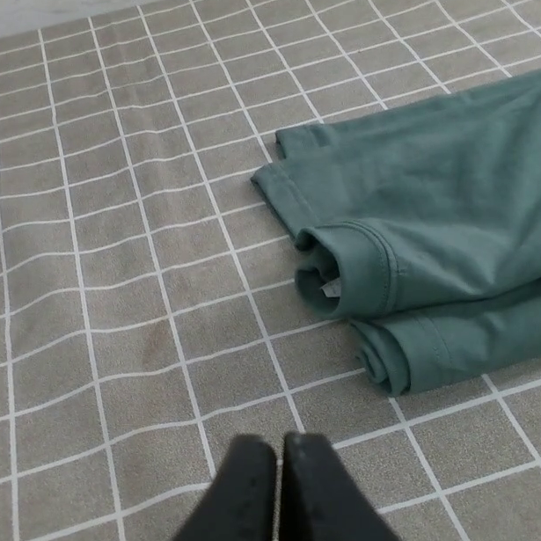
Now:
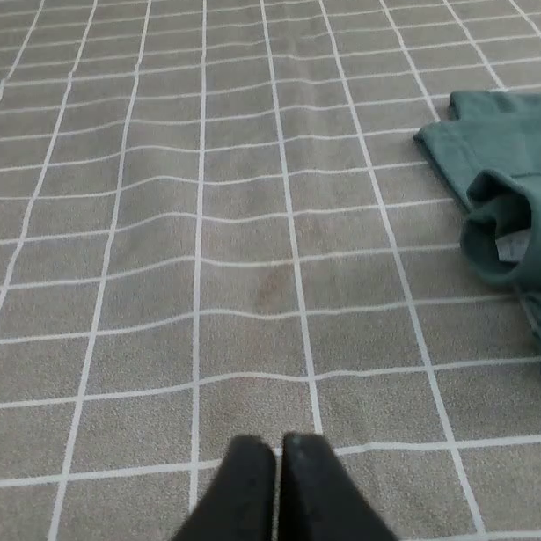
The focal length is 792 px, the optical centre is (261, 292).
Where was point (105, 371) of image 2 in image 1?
[29, 448]
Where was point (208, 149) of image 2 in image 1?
[77, 216]
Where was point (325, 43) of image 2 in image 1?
[161, 87]
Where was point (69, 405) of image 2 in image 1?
[7, 484]
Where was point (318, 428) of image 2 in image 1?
[209, 463]
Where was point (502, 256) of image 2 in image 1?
[328, 294]
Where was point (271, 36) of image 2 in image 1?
[112, 85]
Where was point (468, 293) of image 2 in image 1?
[310, 321]
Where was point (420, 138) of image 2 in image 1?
[255, 181]
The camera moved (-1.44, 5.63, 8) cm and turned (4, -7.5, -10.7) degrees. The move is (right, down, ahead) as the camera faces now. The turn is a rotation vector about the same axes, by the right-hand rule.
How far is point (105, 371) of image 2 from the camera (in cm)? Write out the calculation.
Match in image 1: (29, 448)
Lens distortion: small
With the camera's turn undone = (29, 448) rotated by (-4, 7.5, 10.7) degrees = (106, 464)
Disparity in y = 464 - 371 = 93 px
Pixels from centre = 464 - 292 = 172 px
Depth = (focal length × move down - pixels from centre × move ahead) / disparity = (792 × 5.63 - 172 × 8) / 93 = (4458.96 - 1376) / 93 = 3082.96 / 93 = 33.2 cm
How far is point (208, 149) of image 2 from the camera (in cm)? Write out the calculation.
Match in image 1: (77, 216)
Lens distortion: small
With the camera's turn undone = (77, 216) rotated by (-4, 7.5, 10.7) degrees = (195, 250)
Disparity in y = 250 - 149 = 101 px
Pixels from centre = 250 - 292 = -42 px
Depth = (focal length × move down - pixels from centre × move ahead) / disparity = (792 × 5.63 - (-42) × 8) / 101 = (4458.96 - (-336)) / 101 = 4794.96 / 101 = 47.5 cm
